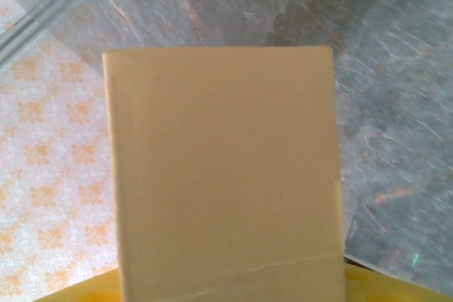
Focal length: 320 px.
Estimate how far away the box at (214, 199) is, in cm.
6.0
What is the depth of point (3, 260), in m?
0.672
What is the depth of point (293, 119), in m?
0.061
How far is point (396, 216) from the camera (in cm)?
23.8
